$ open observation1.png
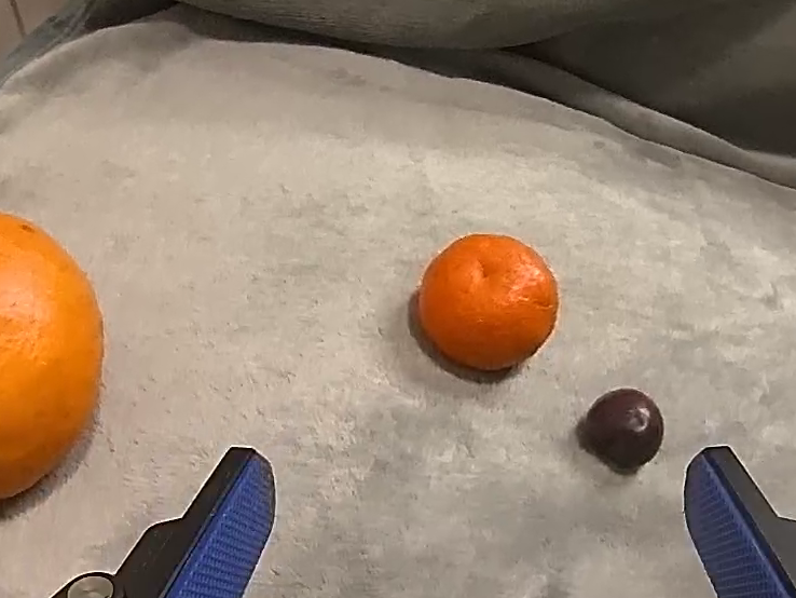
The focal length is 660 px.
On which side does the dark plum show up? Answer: right
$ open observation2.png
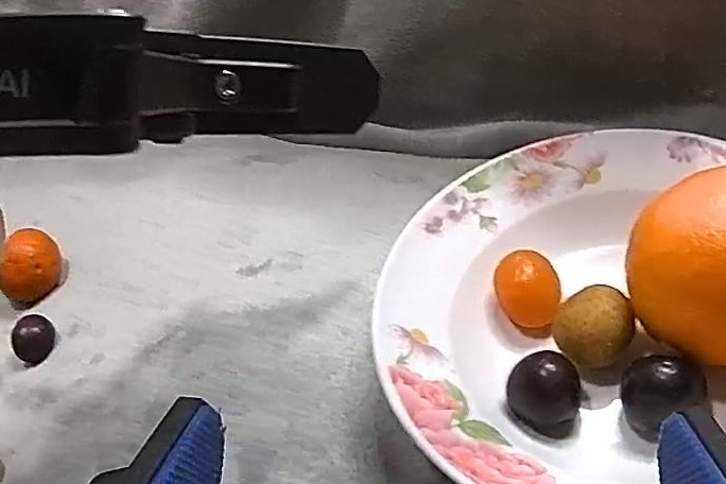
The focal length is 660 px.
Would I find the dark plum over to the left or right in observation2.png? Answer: right
